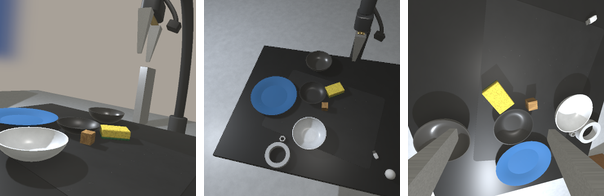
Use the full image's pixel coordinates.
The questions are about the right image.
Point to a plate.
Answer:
(523,163)

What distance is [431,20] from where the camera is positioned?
0.275 metres

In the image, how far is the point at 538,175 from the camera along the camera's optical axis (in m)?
0.518

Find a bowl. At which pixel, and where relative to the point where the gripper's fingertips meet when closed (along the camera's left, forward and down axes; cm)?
[513, 126], offset (-3.0, 31.2, 7.3)

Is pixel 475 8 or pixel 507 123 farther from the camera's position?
pixel 507 123

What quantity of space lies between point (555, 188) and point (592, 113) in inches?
74.12

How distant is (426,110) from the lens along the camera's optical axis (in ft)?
1.127

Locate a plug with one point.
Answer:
(591, 20)

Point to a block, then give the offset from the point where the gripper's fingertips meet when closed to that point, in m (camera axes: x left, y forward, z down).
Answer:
[531, 104], offset (-0.088, 0.263, -0.013)

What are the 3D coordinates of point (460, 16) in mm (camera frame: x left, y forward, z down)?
(112, 282, -203)

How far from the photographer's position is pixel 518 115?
40.4 centimetres

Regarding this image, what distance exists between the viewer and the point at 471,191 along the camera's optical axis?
49.5 centimetres

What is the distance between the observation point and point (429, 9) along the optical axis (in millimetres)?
268

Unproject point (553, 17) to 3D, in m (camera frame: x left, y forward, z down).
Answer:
(-0.141, 0.320, -0.237)

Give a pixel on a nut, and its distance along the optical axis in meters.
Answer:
(572, 134), 0.491 meters

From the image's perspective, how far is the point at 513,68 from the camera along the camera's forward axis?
13.74 inches

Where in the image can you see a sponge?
[498, 97]

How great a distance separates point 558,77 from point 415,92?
0.448 m

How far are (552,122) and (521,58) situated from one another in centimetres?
28.3

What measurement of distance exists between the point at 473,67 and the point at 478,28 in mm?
100

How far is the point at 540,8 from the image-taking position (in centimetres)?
30.7
